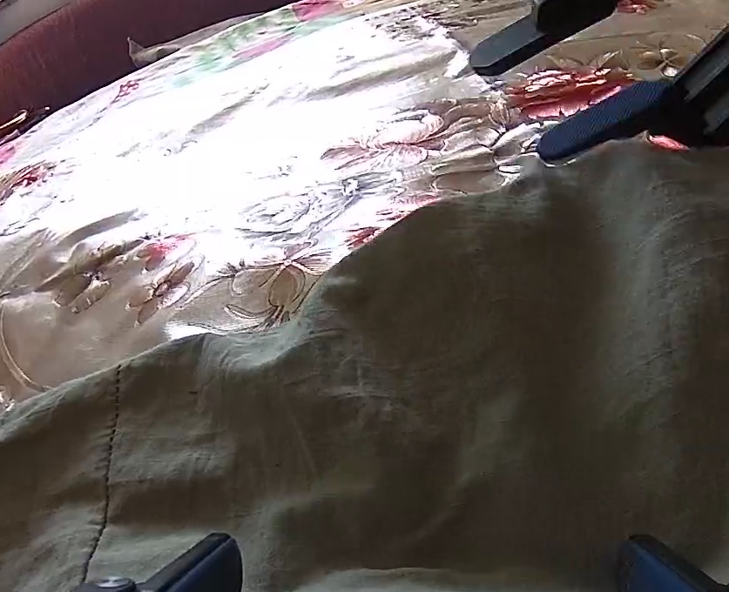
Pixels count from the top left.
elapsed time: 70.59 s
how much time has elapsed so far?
70.59 seconds have elapsed.
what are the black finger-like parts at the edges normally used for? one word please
gripping
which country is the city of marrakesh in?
morocco
how much deeper in the frame is point (x=114, y=120) than point (x=618, y=548)
approx. 0.669 metres
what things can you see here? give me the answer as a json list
["olive green cloth", "shiny floral fabric", "dark red surface", "black gripper fingers"]
From where this photo was taken, how far away is the floral bedspread near (x=214, y=156)?
approx. 0.481 metres
4 metres: is point (x=45, y=18) farther than that from the camera? Reply YES or NO.
NO
Estimate the distance from the camera to point (x=48, y=426).
approx. 0.202 metres
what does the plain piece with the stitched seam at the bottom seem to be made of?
it looks like it's made of thin, wrinkled woven fabric.
